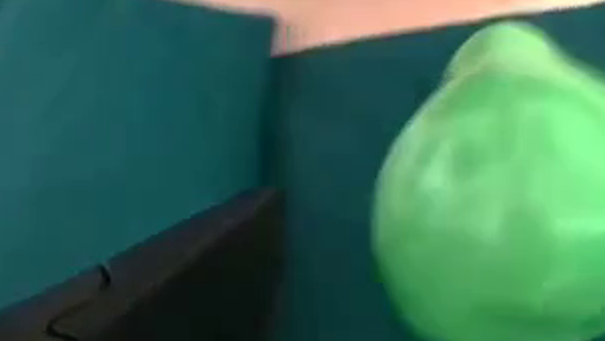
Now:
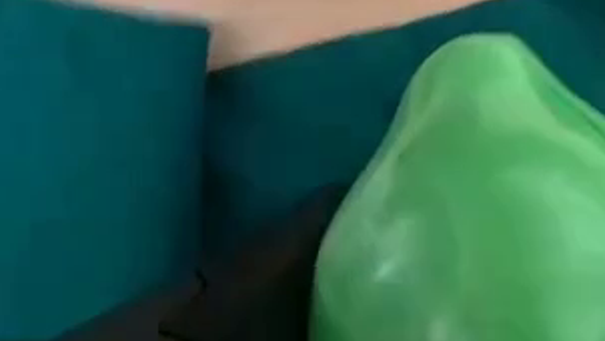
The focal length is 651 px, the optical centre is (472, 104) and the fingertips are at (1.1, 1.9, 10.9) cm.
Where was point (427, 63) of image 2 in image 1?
[468, 42]
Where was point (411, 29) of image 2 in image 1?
[439, 32]
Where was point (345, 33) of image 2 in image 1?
[386, 31]
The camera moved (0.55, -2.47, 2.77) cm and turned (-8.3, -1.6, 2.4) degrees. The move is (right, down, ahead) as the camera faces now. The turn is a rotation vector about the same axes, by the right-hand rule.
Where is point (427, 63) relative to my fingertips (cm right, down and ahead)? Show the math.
Match in image 1: (468, 42)
Lens distortion: small
Without the rotation = (468, 42) rotated by (8.3, 1.6, -2.4) degrees = (482, -55)
Parallax in y = -55 - 63 = -118 px
Pixels from centre = -55 - 104 = -159 px
Depth = (focal length · move down - pixels from centre · move ahead) / parallax = (651 · (-2.47) - (-159) · 2.77) / (-118) = (-1607.97 - (-440.43)) / (-118) = -1167.54 / (-118) = 9.9 cm
Right of the camera = (x - centre x) · depth / focal length = (427 - 472) · 9.9 / 651 = -0.7 cm
Down from the camera = (y - centre y) · depth / focal length = (63 - 104) · 9.9 / 651 = -0.6 cm
Offset = (right, down, depth) - fingertips = (-0.7, -0.6, 9.9) - (1.1, 1.9, 10.9) = (-1.8, -2.5, -1.0) cm
Would the fingertips close on that exact spot? no
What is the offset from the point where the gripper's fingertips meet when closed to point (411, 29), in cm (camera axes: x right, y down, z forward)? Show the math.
Match in image 1: (439, 32)
Lens distortion: small
Without the rotation = (439, 32) rotated by (8.3, 1.6, -2.4) degrees = (452, -64)
Parallax in y = -64 - 29 = -93 px
Pixels from centre = -64 - 104 = -168 px
Depth = (focal length · move down - pixels from centre · move ahead) / parallax = (651 · (-2.47) - (-168) · 2.77) / (-93) = (-1607.97 - (-465.36)) / (-93) = -1142.61 / (-93) = 12.3 cm
Right of the camera = (x - centre x) · depth / focal length = (411 - 472) · 12.3 / 651 = -1.2 cm
Down from the camera = (y - centre y) · depth / focal length = (29 - 104) · 12.3 / 651 = -1.4 cm
Offset = (right, down, depth) - fingertips = (-1.2, -1.4, 12.3) - (1.1, 1.9, 10.9) = (-2.3, -3.3, 1.4) cm
Would the fingertips close on that exact spot? no
